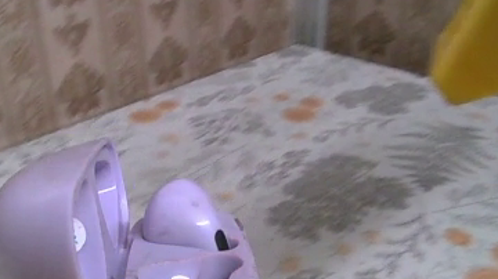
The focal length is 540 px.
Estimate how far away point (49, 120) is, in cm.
65.7
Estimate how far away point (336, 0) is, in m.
0.86
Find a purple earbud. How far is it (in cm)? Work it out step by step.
Location: (181, 217)
Opposite edges: (147, 208), (217, 217)
Span in the image = sqrt((217 - 147)^2 + (217 - 208)^2) = 71 px
Actual span ≈ 1.2 cm
Depth = focal length * actual span / span in the image = 540 * 1.2 / 71 = 9.1 cm
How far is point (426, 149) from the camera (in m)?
0.55
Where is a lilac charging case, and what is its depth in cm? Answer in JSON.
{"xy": [58, 272], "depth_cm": 6.7}
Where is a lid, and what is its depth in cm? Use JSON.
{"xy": [58, 217], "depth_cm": 6.7}
